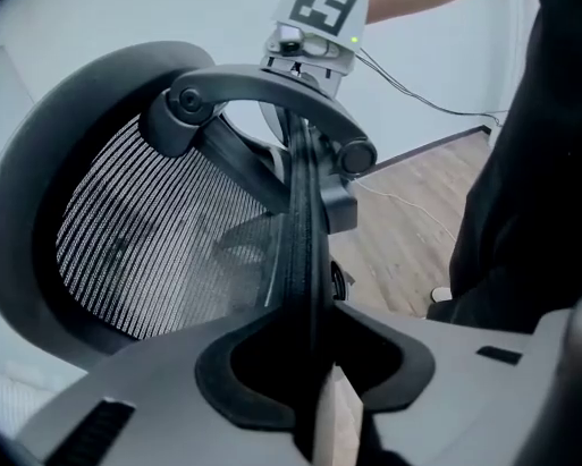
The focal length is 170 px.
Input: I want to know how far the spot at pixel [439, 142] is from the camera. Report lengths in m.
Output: 1.279 m, roughly.
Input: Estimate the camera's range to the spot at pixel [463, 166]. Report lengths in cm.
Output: The spot at pixel [463, 166] sits about 108.0 cm away.
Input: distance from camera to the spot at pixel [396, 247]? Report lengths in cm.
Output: The depth is 103.2 cm.
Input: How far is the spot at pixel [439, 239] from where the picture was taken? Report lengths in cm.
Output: That's 91.7 cm.
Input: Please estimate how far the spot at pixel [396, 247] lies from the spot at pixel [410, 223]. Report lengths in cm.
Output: About 23.4 cm apart.
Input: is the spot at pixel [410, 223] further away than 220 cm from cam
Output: no
